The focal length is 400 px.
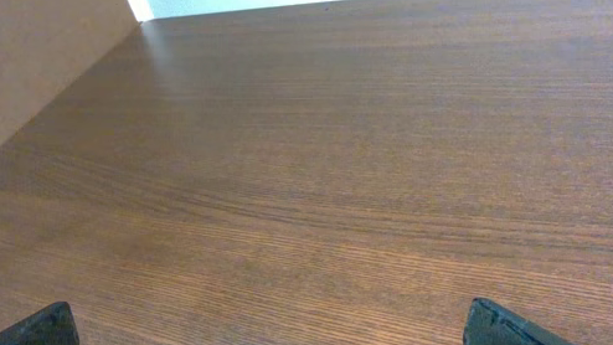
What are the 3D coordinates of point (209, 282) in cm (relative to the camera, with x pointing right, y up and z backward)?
(-6.7, -7.5, -26.9)

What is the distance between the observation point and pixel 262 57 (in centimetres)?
50.0

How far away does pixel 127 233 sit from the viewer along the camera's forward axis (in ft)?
1.032

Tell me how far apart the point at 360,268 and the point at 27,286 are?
253 mm

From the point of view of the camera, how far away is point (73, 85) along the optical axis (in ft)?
1.802

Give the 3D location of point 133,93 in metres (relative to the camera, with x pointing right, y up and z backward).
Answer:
(-0.219, 0.100, -0.495)

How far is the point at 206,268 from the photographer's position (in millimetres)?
277

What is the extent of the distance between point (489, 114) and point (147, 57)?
45.8cm

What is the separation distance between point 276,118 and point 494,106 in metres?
0.194

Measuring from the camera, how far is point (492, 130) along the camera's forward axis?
0.332 m

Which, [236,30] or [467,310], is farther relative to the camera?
[236,30]

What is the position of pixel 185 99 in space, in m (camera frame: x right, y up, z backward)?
(-0.141, 0.084, -0.460)

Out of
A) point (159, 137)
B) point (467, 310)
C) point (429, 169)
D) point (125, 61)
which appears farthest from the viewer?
point (125, 61)

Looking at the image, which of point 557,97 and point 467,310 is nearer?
point 467,310

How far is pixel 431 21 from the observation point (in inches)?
19.21

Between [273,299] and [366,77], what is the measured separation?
260mm

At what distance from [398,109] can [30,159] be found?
1.305 ft

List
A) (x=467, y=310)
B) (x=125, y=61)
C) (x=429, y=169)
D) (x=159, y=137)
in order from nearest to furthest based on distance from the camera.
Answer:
(x=467, y=310)
(x=429, y=169)
(x=159, y=137)
(x=125, y=61)

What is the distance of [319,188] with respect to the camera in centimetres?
31.7

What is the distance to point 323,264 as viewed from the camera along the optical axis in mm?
265

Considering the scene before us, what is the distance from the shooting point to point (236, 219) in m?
0.308

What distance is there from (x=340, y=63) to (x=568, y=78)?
0.212 metres
